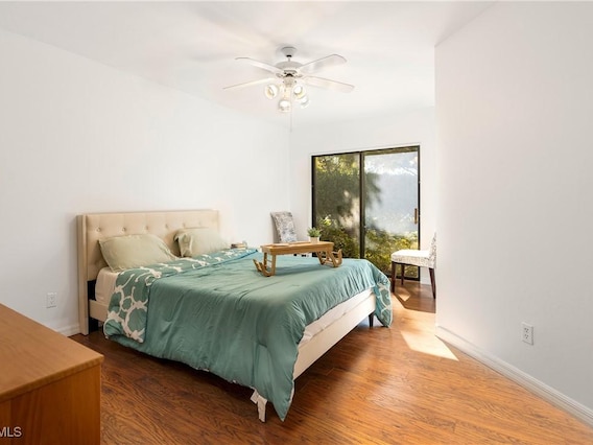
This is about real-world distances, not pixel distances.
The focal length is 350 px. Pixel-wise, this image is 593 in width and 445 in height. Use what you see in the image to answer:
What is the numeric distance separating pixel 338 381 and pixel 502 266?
141 centimetres

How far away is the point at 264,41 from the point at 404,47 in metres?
1.22

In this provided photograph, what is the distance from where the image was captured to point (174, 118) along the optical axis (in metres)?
4.07

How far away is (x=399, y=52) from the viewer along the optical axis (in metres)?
3.18

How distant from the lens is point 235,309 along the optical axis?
2128 millimetres

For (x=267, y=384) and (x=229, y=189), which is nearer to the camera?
(x=267, y=384)

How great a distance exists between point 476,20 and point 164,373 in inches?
137

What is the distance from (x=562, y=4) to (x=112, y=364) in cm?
375

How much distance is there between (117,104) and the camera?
11.3 ft

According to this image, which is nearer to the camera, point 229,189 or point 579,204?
point 579,204

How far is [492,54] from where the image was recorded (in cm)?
257

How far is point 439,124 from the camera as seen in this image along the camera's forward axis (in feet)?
10.4

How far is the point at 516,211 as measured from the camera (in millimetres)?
2412

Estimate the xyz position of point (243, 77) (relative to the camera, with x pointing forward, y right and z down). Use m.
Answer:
(3.70, -0.56, -1.54)

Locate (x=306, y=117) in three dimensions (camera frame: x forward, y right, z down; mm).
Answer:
(5470, 149, -1642)

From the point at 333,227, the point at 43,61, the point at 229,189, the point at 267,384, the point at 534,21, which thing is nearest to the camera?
the point at 267,384

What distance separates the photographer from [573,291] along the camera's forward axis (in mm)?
2046

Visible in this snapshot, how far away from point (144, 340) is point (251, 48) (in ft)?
8.33

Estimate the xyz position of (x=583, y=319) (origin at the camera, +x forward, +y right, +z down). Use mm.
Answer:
(1995, 1586, 535)

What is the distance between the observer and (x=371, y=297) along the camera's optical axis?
3374 millimetres

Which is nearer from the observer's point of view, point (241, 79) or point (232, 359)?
point (232, 359)

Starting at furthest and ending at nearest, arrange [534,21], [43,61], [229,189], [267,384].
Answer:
[229,189]
[43,61]
[534,21]
[267,384]

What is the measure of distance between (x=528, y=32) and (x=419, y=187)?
3.04 meters
